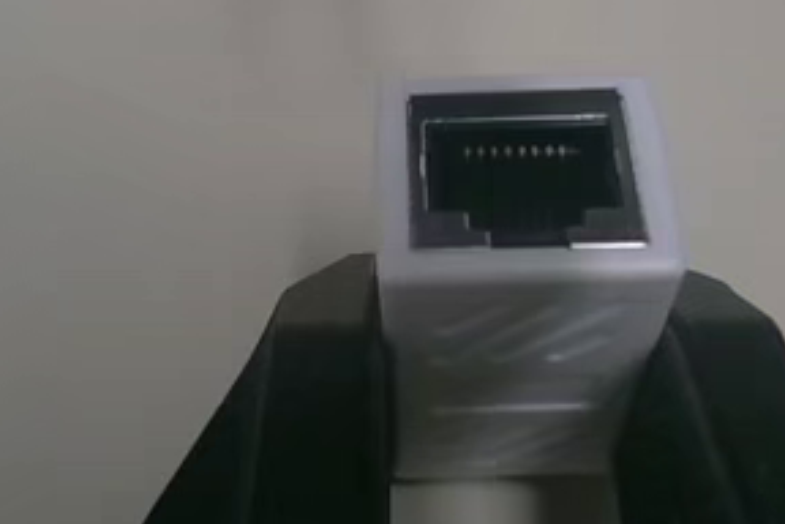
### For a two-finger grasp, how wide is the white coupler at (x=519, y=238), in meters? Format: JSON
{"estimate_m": 0.021}

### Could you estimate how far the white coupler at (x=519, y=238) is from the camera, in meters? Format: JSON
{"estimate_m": 0.075}

